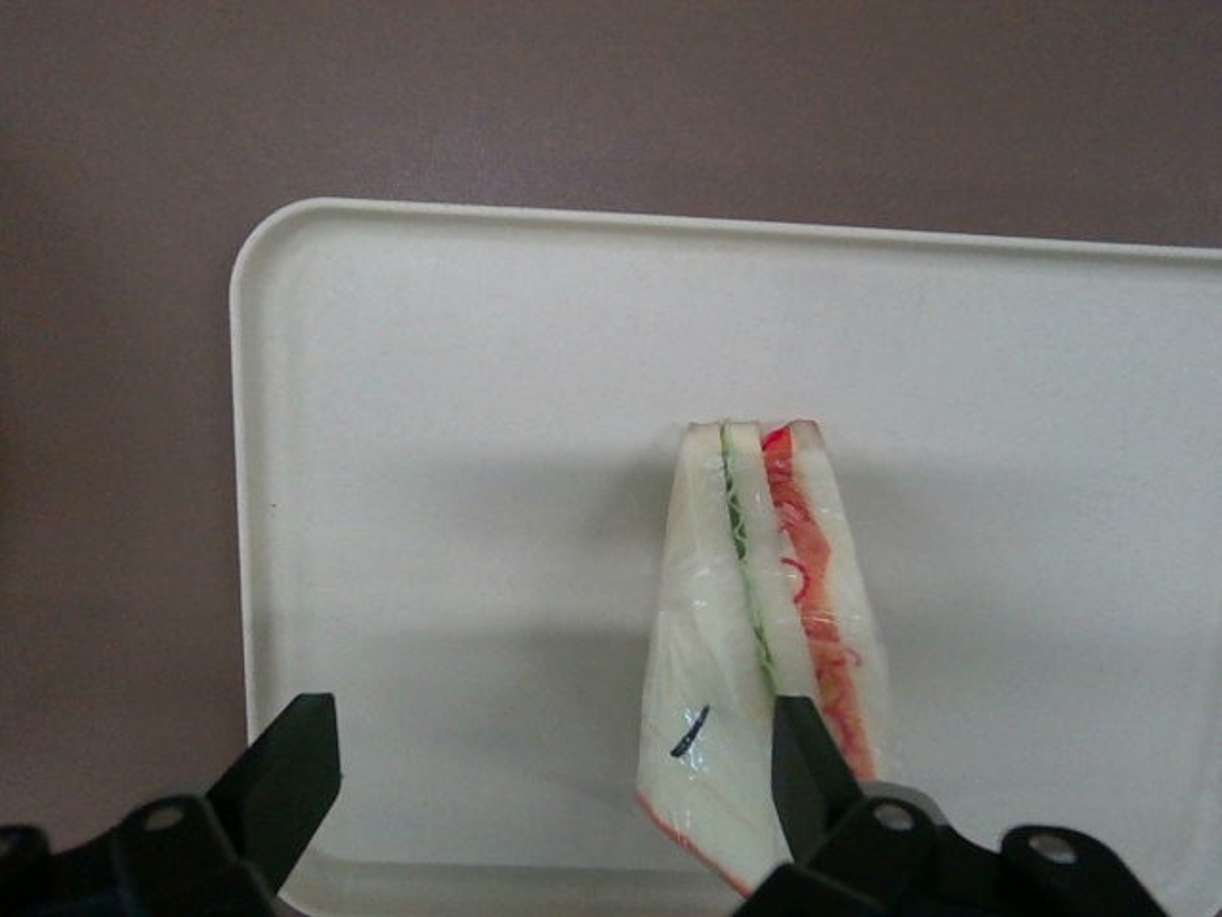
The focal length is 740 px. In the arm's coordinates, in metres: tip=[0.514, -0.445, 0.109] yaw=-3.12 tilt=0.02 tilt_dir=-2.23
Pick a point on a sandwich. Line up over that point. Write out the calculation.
Sandwich: at (753, 614)
Where the gripper would land: (577, 567)
Error right in the picture ~ 0.050 m
Error up in the picture ~ 0.006 m (measured in the arm's xy plane; from this camera angle, the point appears below the landing spot)
Picture right, in the arm's axes = (cos(yaw), sin(yaw)) = (cos(-3.12), sin(-3.12)) = (-1.000, -0.022)
Picture up, in the arm's axes = (-sin(yaw), cos(yaw)) = (0.022, -1.000)
Move = error right * picture right + error up * picture up = 0.050 * (-1.000, -0.022) + 0.006 * (0.022, -1.000) = (-0.050, -0.007) m
Target = tip + move = (0.514, -0.445) + (-0.050, -0.007) = (0.464, -0.452) m
Length of the move = sqrt((-0.050)**2 + (-0.007)**2) = 0.050 m
Lined up before the move (within 0.02 m)? 0.050 >= 0.02, so no
